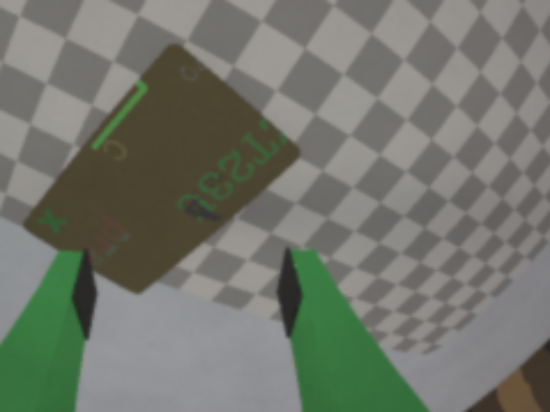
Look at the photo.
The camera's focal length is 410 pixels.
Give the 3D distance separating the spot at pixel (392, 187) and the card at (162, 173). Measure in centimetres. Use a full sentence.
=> The straight-line distance between the spot at pixel (392, 187) and the card at (162, 173) is 8.2 cm.
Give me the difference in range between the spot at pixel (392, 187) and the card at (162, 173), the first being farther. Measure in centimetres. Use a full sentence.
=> Along the optical axis, the spot at pixel (392, 187) is offset behind the card at (162, 173) by 2.5 cm.
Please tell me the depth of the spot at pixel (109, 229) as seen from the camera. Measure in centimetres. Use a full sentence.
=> The distance between the lens and the spot at pixel (109, 229) is 13.1 cm.
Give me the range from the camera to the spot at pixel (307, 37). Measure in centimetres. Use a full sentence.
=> The range from the camera to the spot at pixel (307, 37) is 10.7 cm.
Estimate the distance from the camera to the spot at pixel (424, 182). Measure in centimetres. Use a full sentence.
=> The range from the camera to the spot at pixel (424, 182) is 14.9 cm.
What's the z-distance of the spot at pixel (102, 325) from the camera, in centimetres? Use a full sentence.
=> The spot at pixel (102, 325) sits 16.3 cm from the camera.
